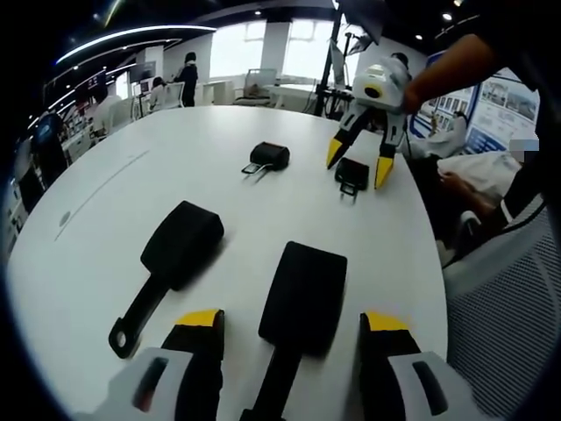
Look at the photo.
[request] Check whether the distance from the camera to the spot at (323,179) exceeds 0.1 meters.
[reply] Yes.
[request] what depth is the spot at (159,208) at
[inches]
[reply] Around 7.5 inches.
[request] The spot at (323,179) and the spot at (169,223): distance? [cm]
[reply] Around 21.2 centimeters.
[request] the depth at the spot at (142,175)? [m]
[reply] Around 0.237 meters.
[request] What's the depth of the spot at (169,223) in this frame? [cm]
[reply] Around 14.0 centimeters.
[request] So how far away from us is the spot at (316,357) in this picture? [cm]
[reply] Around 11.0 centimeters.
